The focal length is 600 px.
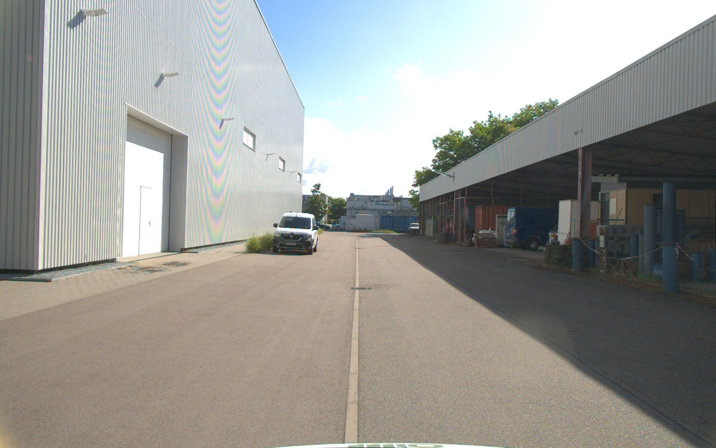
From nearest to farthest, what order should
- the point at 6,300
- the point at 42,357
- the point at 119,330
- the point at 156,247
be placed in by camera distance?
the point at 42,357 < the point at 119,330 < the point at 6,300 < the point at 156,247

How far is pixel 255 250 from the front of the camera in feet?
84.8

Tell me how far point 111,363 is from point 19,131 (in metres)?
8.94

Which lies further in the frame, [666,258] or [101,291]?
[666,258]

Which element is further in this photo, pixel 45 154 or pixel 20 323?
pixel 45 154

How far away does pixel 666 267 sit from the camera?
13117 millimetres

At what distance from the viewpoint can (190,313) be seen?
31.7 feet

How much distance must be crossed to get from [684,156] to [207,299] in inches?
1056

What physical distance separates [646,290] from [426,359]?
875 cm

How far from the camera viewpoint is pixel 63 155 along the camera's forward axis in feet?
45.2

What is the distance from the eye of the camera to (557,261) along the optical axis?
19.9 m

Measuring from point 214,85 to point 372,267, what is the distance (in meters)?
12.4

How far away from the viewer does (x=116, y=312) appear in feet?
30.3

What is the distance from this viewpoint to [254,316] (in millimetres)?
9701

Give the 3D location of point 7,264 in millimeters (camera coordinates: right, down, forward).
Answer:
(-7622, 890, 12871)

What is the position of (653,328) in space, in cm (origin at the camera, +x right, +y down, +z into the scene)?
(419, 149, 870)

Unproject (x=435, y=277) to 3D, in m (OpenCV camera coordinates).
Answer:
(2.03, 1.53, 17.04)

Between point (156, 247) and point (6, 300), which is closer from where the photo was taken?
point (6, 300)

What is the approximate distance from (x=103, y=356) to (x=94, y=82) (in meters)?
10.9

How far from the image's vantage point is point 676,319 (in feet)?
31.2

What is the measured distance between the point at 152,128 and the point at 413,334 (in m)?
16.3

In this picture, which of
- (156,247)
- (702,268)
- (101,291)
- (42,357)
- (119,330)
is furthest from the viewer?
(156,247)

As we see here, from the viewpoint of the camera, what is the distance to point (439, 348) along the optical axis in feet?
24.4
